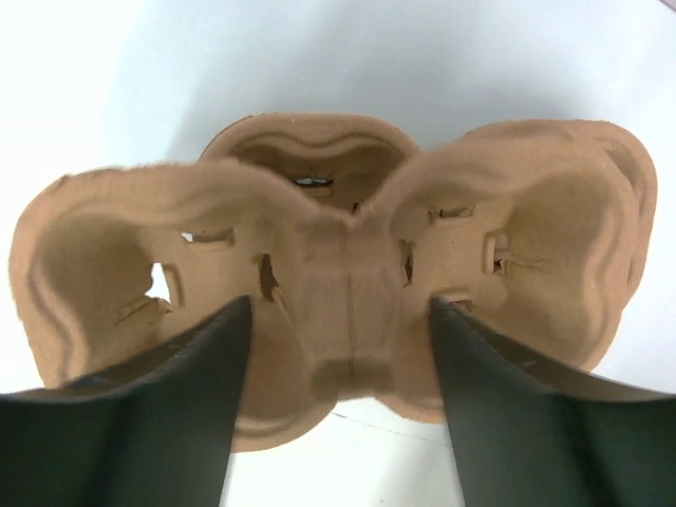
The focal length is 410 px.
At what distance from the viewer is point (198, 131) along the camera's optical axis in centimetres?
22.5

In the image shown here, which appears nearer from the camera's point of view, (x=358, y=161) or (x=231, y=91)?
(x=358, y=161)

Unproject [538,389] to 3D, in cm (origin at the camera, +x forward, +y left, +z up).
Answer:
(6.8, -3.2, -2.2)

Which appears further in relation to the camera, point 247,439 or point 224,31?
point 224,31

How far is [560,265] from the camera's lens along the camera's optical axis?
0.157 m

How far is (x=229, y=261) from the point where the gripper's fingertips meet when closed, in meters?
0.046

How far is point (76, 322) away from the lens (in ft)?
0.444

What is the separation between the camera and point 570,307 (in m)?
0.155

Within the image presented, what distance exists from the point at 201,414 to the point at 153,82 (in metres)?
0.190

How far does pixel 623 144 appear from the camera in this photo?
0.188 metres

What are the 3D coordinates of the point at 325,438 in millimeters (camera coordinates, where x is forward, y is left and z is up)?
(274, 11, -121)

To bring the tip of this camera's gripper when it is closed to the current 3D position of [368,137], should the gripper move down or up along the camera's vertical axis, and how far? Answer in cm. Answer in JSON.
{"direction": "up", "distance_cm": 6.7}

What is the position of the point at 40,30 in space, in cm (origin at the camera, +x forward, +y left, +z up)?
(20.6, 15.2, 11.4)

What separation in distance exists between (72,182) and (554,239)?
0.164 m

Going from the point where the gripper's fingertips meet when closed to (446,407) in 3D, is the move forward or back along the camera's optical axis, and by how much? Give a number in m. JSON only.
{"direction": "back", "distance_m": 0.026}

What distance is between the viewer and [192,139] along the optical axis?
225 millimetres

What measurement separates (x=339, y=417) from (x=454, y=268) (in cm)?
15.3

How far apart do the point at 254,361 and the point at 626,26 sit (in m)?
0.279

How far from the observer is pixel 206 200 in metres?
0.122

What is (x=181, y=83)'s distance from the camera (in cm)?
21.9

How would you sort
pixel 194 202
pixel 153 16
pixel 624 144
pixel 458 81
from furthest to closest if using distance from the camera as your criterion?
pixel 458 81, pixel 153 16, pixel 624 144, pixel 194 202

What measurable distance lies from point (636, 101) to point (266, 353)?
26.4 cm

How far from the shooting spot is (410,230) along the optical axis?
0.500 feet

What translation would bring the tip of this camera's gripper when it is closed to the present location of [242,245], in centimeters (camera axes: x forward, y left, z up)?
(0.6, 3.6, 2.1)

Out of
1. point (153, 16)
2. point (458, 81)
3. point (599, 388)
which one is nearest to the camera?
point (599, 388)

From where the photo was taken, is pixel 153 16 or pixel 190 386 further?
pixel 153 16

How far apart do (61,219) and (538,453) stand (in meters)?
0.134
